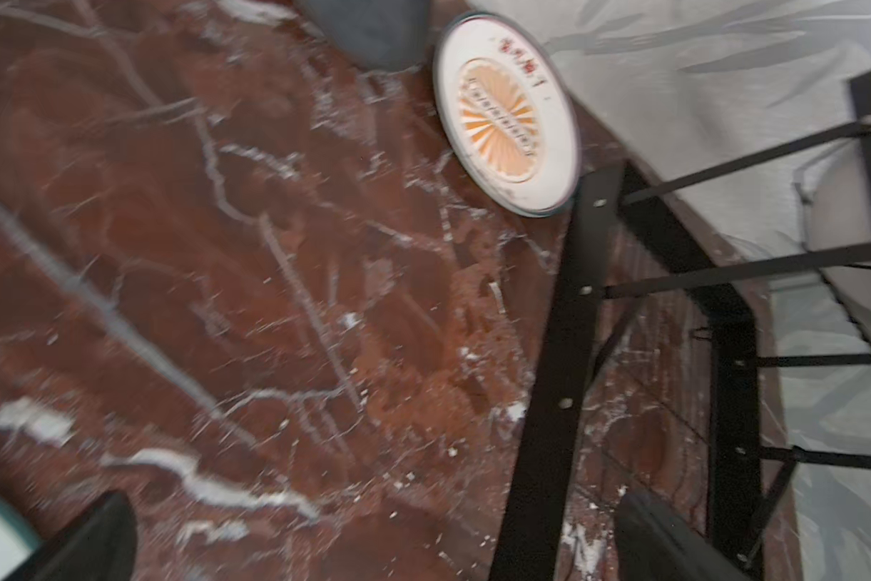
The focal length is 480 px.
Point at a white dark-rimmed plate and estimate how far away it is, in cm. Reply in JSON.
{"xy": [508, 120], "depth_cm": 48.9}
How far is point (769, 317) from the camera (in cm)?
77.1
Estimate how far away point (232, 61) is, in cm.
33.7
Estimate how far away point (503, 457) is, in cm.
38.9
